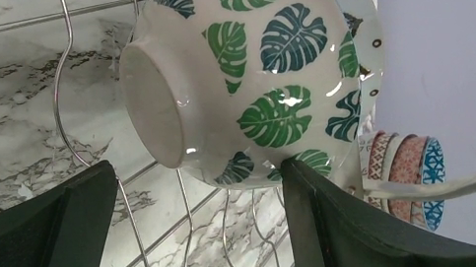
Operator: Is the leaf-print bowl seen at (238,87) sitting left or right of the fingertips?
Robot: right
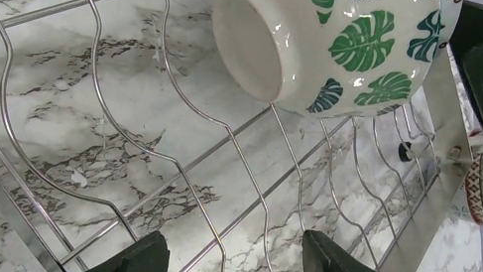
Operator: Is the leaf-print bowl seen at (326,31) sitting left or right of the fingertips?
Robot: right
